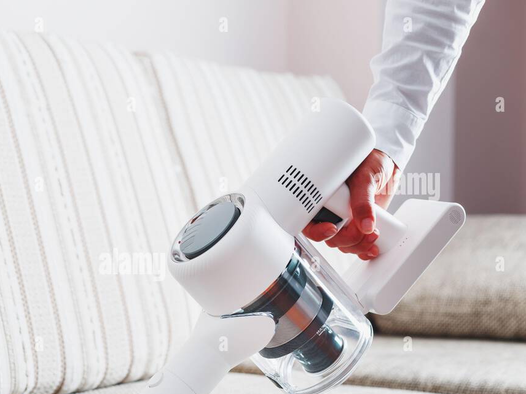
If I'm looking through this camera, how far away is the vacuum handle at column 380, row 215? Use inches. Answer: 50.2 inches.
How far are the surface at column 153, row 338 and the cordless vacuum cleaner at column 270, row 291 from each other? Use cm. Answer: 50.4 centimetres.
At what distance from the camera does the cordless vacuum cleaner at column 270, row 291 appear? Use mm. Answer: 1166 millimetres.
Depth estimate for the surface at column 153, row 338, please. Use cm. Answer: 165.5 centimetres.
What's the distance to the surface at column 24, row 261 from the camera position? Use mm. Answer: 1505 millimetres.
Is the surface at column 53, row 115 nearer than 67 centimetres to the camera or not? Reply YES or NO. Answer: NO.
